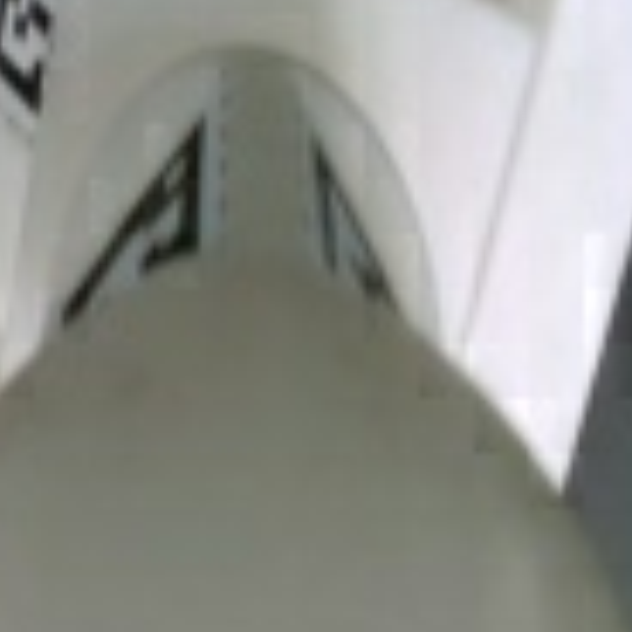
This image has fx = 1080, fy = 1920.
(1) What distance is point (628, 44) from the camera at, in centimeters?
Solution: 17 cm.
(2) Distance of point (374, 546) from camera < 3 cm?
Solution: No.
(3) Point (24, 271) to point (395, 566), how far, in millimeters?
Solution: 81 mm.
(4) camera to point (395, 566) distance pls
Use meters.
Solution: 0.07 m.
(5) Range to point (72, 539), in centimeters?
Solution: 6 cm.
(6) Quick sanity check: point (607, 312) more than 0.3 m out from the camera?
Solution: No.
